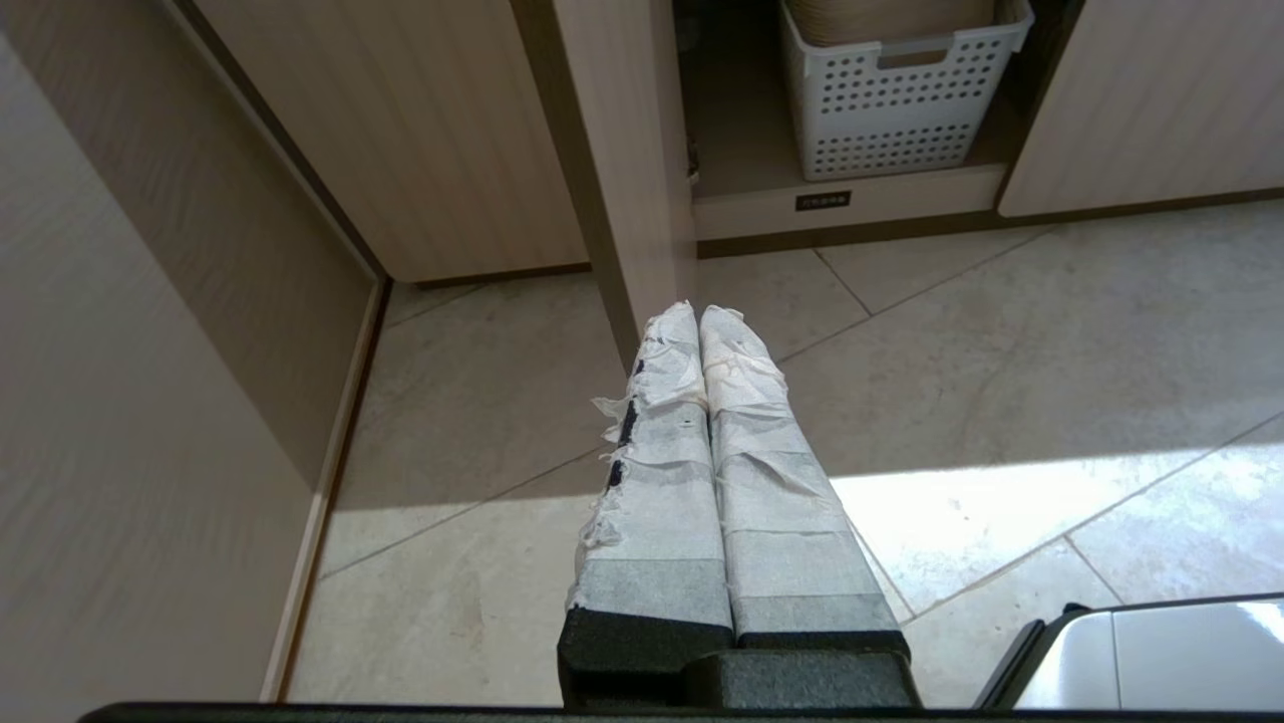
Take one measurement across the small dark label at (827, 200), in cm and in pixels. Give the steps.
Actual span: about 7.1 cm
Endpoints: (796, 203), (850, 198)
Span in the image = sqrt((850 - 796)^2 + (203 - 198)^2) = 54 px
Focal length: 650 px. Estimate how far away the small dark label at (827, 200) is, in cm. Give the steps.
Distance from the camera = focal length * actual span / span in the image = 650 * 7.1 / 54 = 85.5 cm
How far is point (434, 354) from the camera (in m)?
0.942
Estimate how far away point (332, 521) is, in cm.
81.5
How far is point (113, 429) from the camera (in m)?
0.539
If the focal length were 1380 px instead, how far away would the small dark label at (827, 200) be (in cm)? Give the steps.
Distance from the camera = focal length * actual span / span in the image = 1380 * 7.1 / 54 = 181.4 cm
